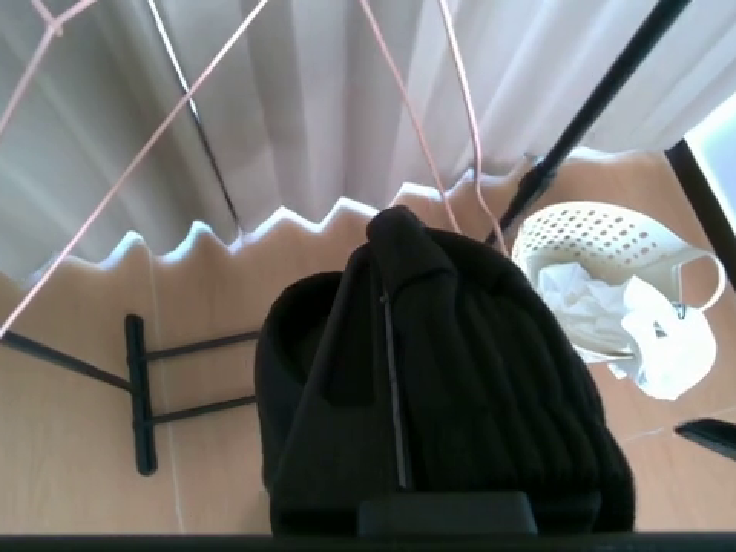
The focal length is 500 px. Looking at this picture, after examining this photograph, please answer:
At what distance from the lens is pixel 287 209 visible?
56.27 inches

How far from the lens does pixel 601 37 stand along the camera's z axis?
1.057 metres

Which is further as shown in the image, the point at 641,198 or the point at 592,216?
the point at 641,198

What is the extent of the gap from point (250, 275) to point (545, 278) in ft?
2.743

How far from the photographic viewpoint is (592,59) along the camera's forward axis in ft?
3.679

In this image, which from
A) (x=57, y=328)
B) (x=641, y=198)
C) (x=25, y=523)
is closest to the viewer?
(x=25, y=523)

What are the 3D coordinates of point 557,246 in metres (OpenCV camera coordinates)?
(0.530, -0.084, 1.409)

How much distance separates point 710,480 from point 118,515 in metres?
1.500

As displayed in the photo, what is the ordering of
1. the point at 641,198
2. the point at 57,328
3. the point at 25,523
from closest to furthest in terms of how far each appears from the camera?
the point at 25,523 < the point at 57,328 < the point at 641,198

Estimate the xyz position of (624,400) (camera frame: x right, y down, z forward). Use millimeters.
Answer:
(707, 344, 1378)

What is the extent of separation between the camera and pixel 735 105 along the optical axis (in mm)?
1416

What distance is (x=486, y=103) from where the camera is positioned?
1.187m

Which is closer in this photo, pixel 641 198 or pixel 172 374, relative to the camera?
pixel 172 374

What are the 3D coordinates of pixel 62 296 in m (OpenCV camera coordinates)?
(-0.825, 0.056, 1.342)

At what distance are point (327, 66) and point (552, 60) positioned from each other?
0.514 meters

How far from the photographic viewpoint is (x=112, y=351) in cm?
130.1

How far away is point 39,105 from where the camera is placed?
2.725 feet

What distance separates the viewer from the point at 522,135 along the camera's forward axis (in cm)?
137.9

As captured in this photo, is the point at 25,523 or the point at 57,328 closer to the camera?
the point at 25,523

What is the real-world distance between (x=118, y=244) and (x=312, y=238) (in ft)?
1.730

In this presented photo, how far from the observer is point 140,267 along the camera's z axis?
4.567ft

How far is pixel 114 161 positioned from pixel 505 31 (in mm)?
803

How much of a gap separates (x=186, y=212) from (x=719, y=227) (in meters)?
1.579
